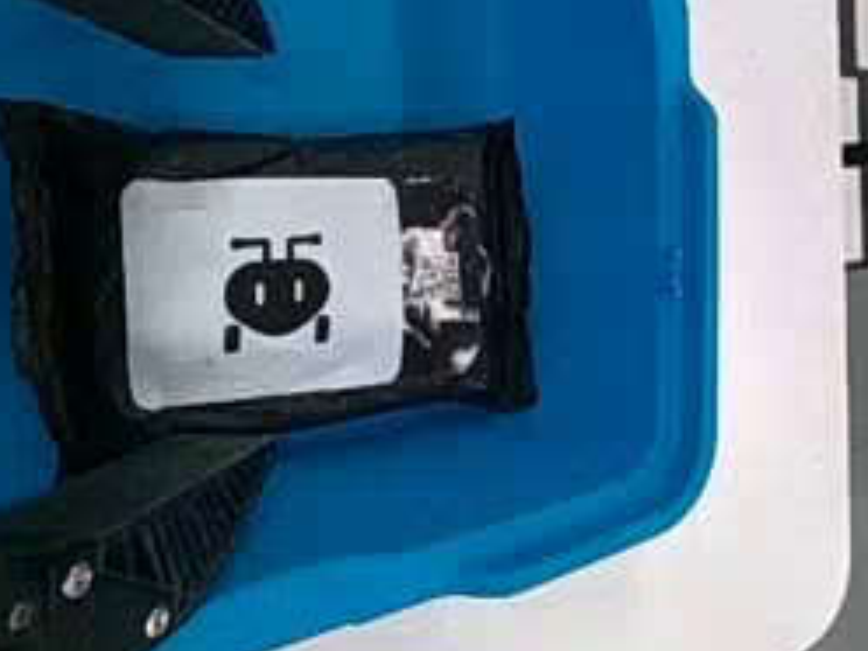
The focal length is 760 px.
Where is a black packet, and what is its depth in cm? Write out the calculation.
Position in the image: (267, 302)
Edges: (16, 290), (528, 237)
Span in pixels = sqrt((528 - 16)^2 + (290 - 237)^2) = 515 px
Physical span: about 12.9 cm
Distance = focal length * physical span / span in pixels = 760 * 12.9 / 515 = 19.0 cm
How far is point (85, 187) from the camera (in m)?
0.166
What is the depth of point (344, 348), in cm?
19.3
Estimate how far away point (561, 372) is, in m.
0.235
